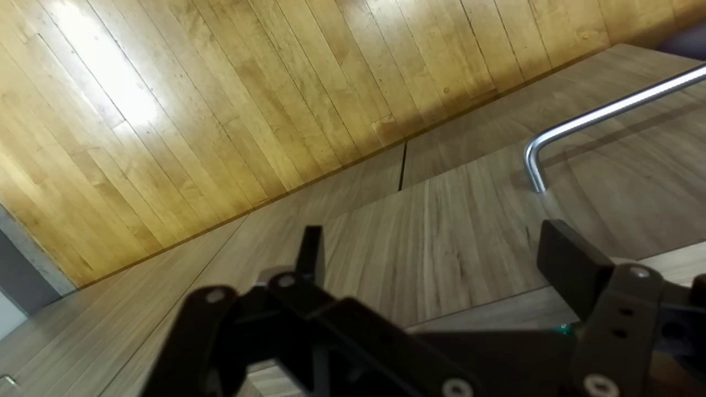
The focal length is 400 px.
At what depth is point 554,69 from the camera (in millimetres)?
852

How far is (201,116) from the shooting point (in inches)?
39.79

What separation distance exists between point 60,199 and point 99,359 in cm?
73.3

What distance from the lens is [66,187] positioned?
3.789 feet

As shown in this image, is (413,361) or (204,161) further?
(204,161)

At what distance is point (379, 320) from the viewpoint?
0.092 meters

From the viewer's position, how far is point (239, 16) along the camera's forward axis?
901 millimetres

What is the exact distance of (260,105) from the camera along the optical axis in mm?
980

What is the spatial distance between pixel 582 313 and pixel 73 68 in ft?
3.965

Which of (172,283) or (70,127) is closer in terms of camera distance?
(172,283)

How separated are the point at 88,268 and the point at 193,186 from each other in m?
0.505

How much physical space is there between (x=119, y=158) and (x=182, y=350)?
1175mm

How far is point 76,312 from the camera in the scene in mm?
1006

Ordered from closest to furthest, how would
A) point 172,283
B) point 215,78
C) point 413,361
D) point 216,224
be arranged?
point 413,361, point 172,283, point 215,78, point 216,224

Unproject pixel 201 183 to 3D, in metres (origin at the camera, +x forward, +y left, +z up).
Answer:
(1.091, 0.416, 0.039)

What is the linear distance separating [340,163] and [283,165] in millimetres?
149

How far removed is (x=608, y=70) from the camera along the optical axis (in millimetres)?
647

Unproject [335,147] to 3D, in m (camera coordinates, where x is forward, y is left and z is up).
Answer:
(0.996, 0.050, 0.126)

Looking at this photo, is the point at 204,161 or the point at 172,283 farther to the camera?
the point at 204,161

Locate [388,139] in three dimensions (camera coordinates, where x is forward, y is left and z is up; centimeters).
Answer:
(96.8, -7.8, 14.1)

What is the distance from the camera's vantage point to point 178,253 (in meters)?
1.020

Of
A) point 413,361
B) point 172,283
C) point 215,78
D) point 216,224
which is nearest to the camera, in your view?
point 413,361

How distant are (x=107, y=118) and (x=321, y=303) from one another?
1.156 metres
